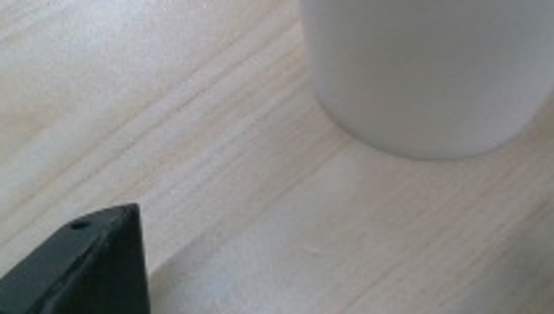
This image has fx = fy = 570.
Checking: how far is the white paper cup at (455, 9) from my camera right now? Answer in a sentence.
That's 8.5 cm.

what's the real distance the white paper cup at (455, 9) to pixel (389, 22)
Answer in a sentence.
My estimate is 1.1 cm.

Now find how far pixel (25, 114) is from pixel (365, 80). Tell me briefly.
Best guess: 8.6 cm.

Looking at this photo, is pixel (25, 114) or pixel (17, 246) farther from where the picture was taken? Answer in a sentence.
Pixel (25, 114) is farther.

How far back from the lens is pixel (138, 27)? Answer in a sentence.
I'd say 15.4 cm.

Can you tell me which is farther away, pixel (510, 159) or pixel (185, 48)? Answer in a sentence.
I think pixel (185, 48).

